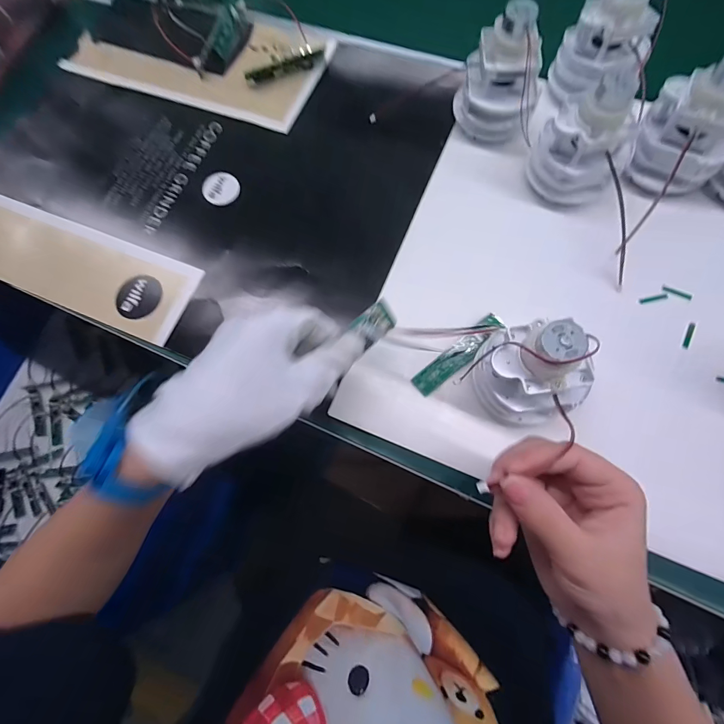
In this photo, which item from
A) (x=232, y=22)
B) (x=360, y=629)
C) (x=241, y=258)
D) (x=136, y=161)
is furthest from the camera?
(x=232, y=22)

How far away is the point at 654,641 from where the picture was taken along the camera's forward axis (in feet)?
0.583

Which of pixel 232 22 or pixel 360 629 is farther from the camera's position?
pixel 232 22

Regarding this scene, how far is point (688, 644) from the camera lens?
17.32 inches

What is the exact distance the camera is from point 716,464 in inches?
12.77

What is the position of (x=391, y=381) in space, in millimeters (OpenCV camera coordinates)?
(23, 15, 281)

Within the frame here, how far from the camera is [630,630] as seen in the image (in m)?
0.174

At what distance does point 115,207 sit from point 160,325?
0.441ft

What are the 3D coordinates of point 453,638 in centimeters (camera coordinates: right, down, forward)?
(7.6, 23.2, 30.6)

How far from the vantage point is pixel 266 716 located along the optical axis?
0.195 m

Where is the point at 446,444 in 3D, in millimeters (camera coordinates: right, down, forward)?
(62, 61, 270)

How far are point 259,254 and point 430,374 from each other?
18.5 centimetres

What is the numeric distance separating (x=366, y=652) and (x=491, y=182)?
1.305 feet

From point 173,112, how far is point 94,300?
0.214 metres

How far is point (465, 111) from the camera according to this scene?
0.317 m

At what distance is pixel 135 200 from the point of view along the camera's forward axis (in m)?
0.346

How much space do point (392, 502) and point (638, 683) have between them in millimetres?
258

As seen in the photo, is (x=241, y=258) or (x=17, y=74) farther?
(x=17, y=74)

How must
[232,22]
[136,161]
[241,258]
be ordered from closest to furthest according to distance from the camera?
[241,258] < [136,161] < [232,22]

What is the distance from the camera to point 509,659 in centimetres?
31.3

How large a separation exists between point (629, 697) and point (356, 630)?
160mm

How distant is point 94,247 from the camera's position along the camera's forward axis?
33.1 cm

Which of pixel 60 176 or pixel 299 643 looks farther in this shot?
pixel 60 176
